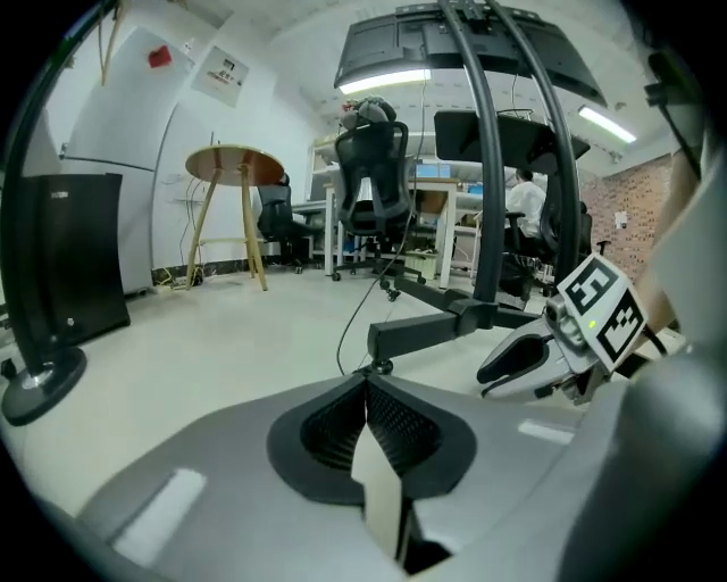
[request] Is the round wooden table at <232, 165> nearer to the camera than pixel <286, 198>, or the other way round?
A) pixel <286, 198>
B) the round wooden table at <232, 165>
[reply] B
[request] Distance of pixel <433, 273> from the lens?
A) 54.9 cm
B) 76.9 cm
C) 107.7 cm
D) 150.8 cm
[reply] D
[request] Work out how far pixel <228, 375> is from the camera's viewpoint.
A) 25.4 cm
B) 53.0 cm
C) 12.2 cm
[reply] A
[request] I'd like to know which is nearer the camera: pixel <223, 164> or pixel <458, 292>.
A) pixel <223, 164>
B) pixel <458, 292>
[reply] B
